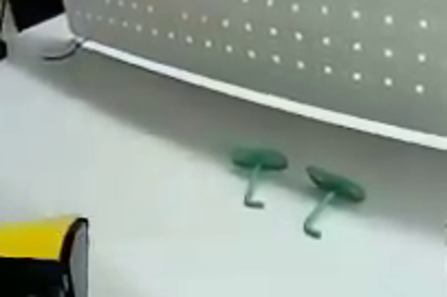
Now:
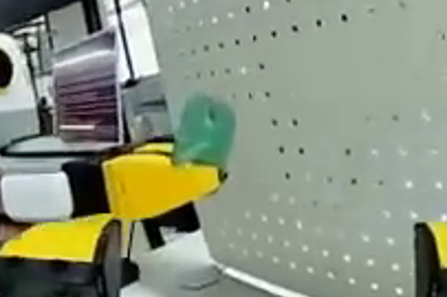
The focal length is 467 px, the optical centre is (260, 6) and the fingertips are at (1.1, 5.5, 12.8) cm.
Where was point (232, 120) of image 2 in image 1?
out of view
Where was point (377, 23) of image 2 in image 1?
out of view
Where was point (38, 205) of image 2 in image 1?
out of view
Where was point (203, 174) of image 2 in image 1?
out of view
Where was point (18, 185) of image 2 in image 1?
out of view
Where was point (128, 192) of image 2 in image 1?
out of view
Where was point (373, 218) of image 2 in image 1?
[232, 3]
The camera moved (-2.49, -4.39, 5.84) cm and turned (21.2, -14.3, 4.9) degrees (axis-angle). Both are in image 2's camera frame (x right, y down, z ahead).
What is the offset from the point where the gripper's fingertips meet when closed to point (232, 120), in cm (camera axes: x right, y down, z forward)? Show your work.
Same point in image 1: out of view, so can't triangulate
Depth ≈ 19.9 cm
Right of the camera = (x − centre x) × depth / focal length = (232 − 260) × 19.9 / 467 = -1.2 cm
Down from the camera = (y − centre y) × depth / focal length = (120 − 6) × 19.9 / 467 = 4.9 cm
From the fingertips = (right, down, depth) − fingertips = (-1.2, 4.9, 19.9) − (1.1, 5.5, 12.8) = (-2.3, -0.6, 7.1) cm
Would closing now pinch that exact spot? no
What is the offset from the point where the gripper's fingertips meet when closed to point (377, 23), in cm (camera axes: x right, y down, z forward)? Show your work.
Same point in image 1: out of view, so can't triangulate
Depth ≈ 31.5 cm
Right of the camera ≈ 8.1 cm
Down from the camera ≈ 1.1 cm
From the fingertips = (right, down, depth) − fingertips = (8.1, 1.1, 31.5) − (1.1, 5.5, 12.8) = (7.0, -4.4, 18.7) cm
Would closing now pinch that exact spot? no
